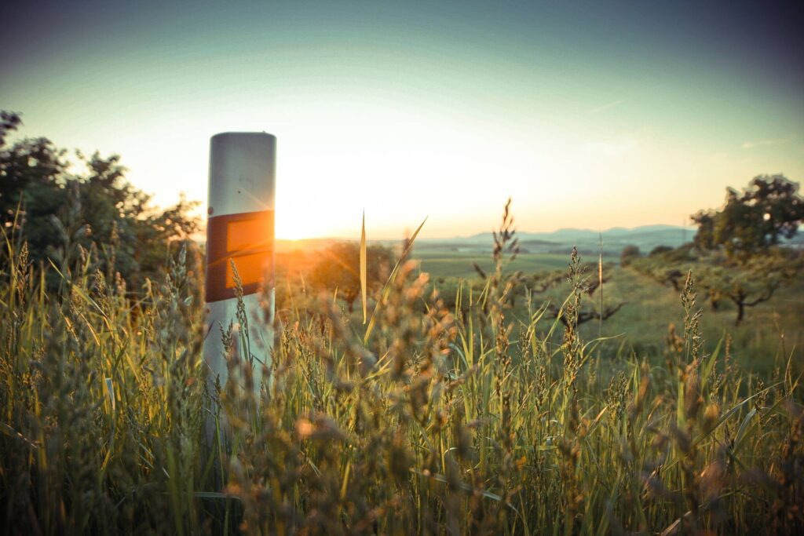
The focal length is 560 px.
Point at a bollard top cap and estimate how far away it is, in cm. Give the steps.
Pixel: (243, 135)
Edge pixels: (210, 138), (275, 136)
Size in pixels = √((275 - 210)² + (138 - 136)²) = 65 px
True size ≈ 11.9 cm
Distance = focal length · true size / size in pixels = 560 · 11.9 / 65 = 102.5 cm
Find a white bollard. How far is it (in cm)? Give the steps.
Pixel: (239, 246)
Edge pixels: (223, 386), (244, 133)
Size in pixels = √((244 - 223)² + (386 - 133)²) = 254 px
True size ≈ 47.1 cm
Distance = focal length · true size / size in pixels = 560 · 47.1 / 254 = 103.8 cm
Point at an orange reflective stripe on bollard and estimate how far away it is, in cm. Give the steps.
Pixel: (239, 249)
Edge pixels: (220, 300), (254, 212)
Size in pixels = √((254 - 220)² + (300 - 212)²) = 94 px
True size ≈ 17.6 cm
Distance = focal length · true size / size in pixels = 560 · 17.6 / 94 = 104.9 cm
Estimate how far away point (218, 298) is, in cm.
103.4
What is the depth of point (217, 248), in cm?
103.3
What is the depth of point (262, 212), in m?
1.064
